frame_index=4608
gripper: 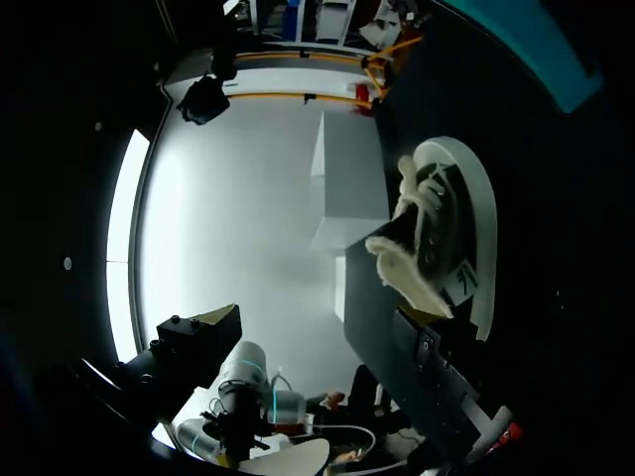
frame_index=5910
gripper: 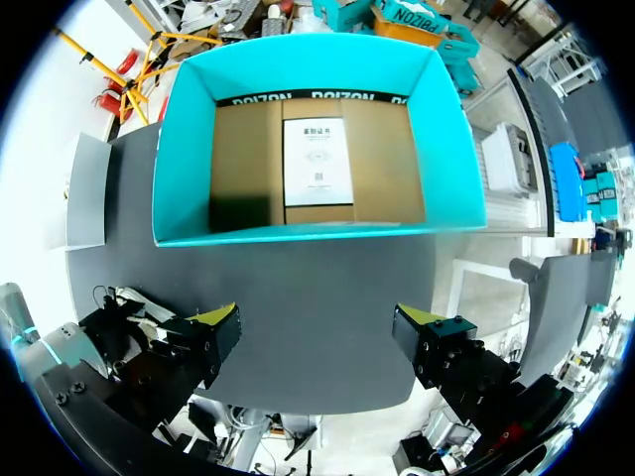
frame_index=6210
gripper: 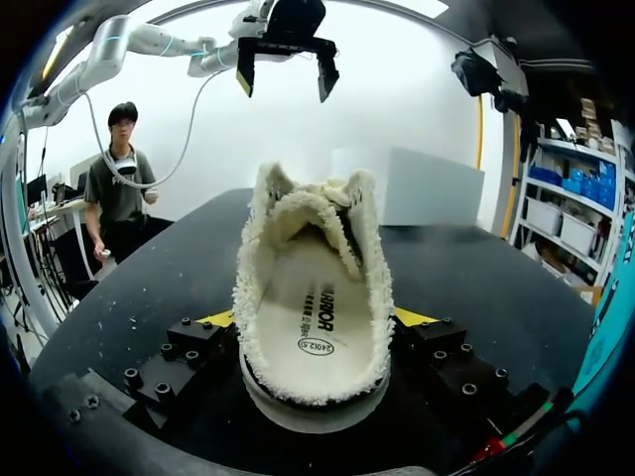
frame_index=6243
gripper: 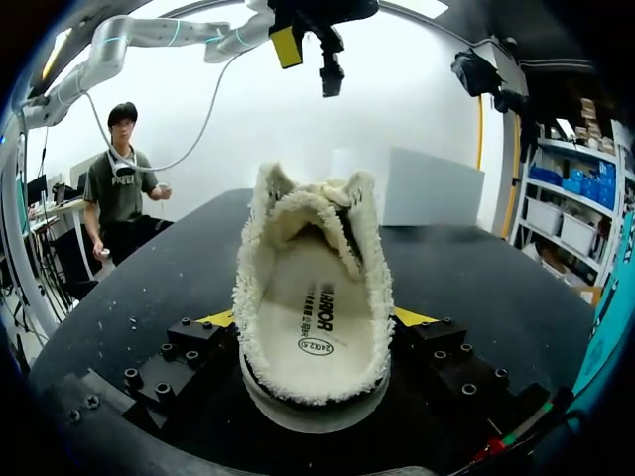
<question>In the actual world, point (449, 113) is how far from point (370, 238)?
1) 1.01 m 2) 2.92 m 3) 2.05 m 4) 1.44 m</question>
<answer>4</answer>
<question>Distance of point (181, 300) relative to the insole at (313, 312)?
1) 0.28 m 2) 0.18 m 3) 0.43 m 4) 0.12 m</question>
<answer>4</answer>
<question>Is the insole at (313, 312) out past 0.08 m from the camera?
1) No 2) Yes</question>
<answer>2</answer>
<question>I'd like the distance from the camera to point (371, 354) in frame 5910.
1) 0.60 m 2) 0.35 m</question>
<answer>2</answer>
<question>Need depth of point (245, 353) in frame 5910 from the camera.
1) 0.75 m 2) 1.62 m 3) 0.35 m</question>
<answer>3</answer>
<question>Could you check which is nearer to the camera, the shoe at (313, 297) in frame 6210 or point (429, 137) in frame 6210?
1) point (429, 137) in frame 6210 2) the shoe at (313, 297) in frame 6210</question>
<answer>2</answer>
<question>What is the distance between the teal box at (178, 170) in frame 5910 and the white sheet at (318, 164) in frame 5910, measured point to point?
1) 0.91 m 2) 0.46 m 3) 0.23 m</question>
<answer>3</answer>
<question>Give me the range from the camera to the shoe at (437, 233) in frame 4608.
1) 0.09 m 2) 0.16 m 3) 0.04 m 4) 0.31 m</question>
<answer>2</answer>
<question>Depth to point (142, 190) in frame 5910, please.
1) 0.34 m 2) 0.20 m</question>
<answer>1</answer>
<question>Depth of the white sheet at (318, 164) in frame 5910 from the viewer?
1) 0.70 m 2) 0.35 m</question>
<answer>2</answer>
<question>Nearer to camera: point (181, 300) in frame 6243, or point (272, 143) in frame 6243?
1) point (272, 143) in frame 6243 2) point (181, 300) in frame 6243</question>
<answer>2</answer>
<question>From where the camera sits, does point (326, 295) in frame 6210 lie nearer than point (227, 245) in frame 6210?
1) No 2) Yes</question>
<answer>2</answer>
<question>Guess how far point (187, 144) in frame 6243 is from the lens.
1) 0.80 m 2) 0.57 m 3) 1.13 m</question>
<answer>3</answer>
